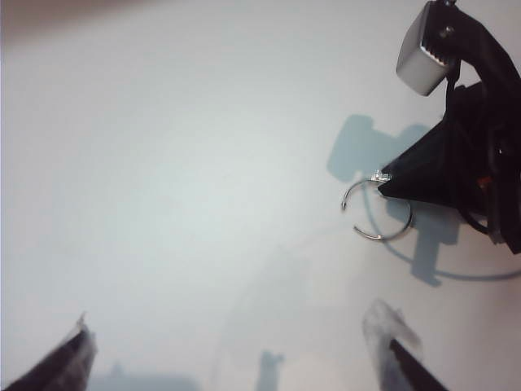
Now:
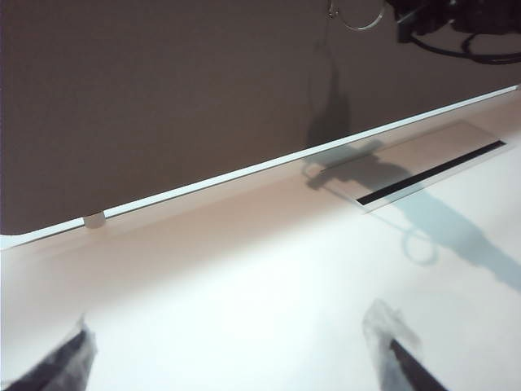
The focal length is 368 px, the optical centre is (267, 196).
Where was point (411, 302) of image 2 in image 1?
[331, 23]
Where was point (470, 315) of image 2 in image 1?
[382, 31]
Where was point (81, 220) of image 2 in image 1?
out of view
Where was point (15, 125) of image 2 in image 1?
out of view
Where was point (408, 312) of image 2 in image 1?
[327, 30]
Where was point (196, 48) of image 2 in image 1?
out of view
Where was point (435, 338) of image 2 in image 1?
[347, 46]
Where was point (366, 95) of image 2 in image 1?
out of view
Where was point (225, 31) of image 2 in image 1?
out of view
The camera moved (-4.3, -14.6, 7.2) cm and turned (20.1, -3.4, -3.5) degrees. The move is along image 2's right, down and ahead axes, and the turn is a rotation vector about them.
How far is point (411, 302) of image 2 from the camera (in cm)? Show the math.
Same point in image 1: (331, 23)
Lens distortion: small
Without the rotation = (331, 23) rotated by (-20.1, 3.4, 3.5) degrees = (353, 167)
Parallax in y = 167 - 302 = -135 px
Pixels from centre = 167 - 196 = -29 px
Depth = (focal length × move down - pixels from centre × move ahead) / parallax = (368 × (-14.6) - (-29) × 7.2) / (-135) = (-5372.8 - (-208.8)) / (-135) = -5164 / (-135) = 38.3 cm
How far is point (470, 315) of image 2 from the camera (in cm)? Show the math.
Same point in image 1: (382, 31)
Lens distortion: small
Without the rotation = (382, 31) rotated by (-20.1, 3.4, 3.5) degrees = (401, 175)
Parallax in y = 175 - 315 = -140 px
Pixels from centre = 175 - 196 = -21 px
Depth = (focal length × move down - pixels from centre × move ahead) / parallax = (368 × (-14.6) - (-21) × 7.2) / (-140) = (-5372.8 - (-151.2)) / (-140) = -5221.6 / (-140) = 37.3 cm
